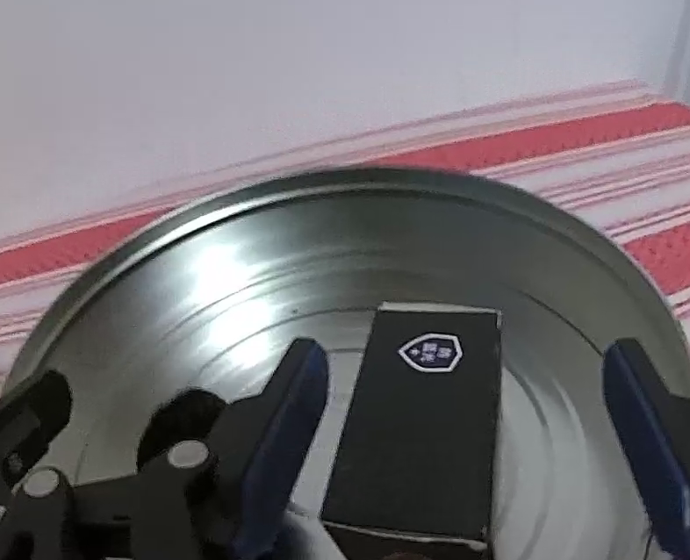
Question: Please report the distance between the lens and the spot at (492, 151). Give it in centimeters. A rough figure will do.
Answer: 40 cm

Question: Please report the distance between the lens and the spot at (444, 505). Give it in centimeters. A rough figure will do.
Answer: 14 cm

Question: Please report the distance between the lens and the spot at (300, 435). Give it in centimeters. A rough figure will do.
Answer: 10 cm

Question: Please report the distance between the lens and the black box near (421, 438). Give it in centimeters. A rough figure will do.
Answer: 16 cm

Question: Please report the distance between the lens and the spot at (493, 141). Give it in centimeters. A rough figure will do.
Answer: 41 cm

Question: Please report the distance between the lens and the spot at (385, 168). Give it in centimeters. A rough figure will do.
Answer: 28 cm

